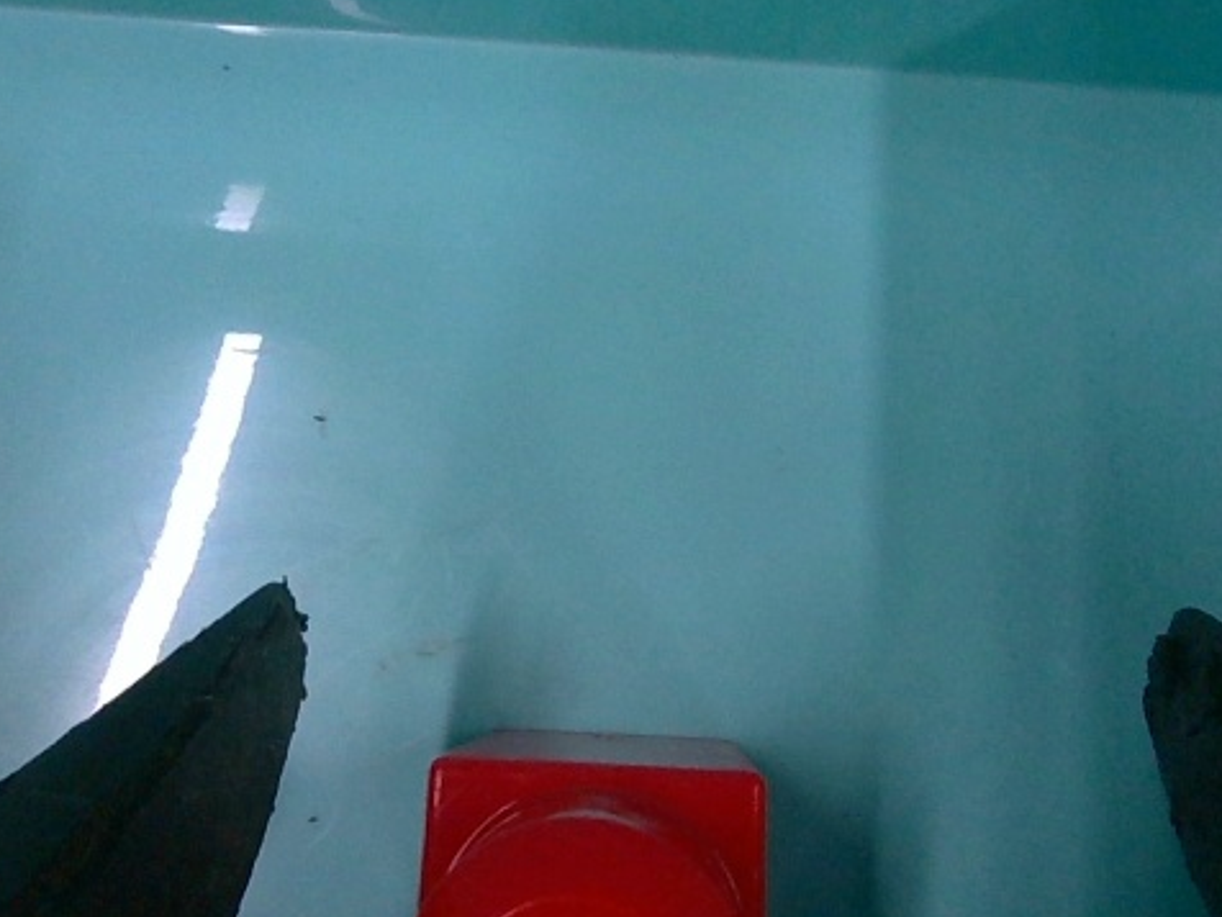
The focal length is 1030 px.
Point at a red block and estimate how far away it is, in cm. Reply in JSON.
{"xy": [594, 854], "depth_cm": 7.6}
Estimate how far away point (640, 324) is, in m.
0.142
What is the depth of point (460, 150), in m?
0.149
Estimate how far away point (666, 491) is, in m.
0.136
